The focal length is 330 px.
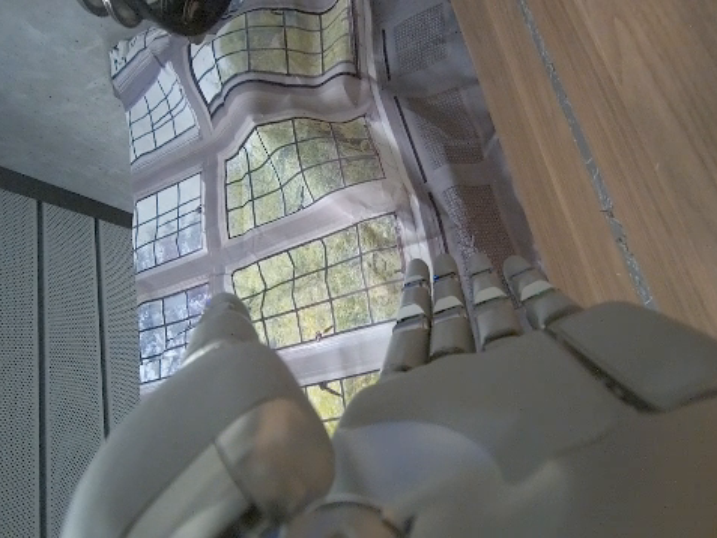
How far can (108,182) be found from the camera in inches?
59.96

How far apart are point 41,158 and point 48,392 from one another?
2.504 feet

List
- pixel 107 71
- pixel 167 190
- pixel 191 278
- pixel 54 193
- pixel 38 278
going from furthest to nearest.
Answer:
pixel 54 193
pixel 38 278
pixel 107 71
pixel 167 190
pixel 191 278

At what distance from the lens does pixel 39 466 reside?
3.931 ft

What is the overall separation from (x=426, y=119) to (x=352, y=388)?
459 millimetres

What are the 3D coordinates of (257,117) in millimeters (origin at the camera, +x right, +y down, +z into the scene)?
(-186, -263, 665)

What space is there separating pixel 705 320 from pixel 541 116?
0.857 feet

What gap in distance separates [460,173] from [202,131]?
1.905 ft

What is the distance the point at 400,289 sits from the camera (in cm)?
52.5

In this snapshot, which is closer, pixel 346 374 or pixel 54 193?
pixel 346 374

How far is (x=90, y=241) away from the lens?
5.114ft

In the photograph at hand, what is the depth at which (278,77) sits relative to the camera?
0.698 m

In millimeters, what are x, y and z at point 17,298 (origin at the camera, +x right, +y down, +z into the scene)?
(-1152, 94, 1272)

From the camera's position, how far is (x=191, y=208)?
0.764 m

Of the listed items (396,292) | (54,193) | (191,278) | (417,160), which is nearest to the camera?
(396,292)

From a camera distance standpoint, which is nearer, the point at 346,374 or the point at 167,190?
the point at 346,374

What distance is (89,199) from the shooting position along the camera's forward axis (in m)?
1.592

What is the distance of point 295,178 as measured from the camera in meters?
0.626

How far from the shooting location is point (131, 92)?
0.946 metres

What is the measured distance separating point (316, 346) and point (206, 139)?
50.8cm

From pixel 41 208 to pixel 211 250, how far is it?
1159mm

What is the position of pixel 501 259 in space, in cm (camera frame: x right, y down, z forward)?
(23.4, -1.5, 52.2)

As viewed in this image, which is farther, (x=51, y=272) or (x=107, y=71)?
(x=51, y=272)
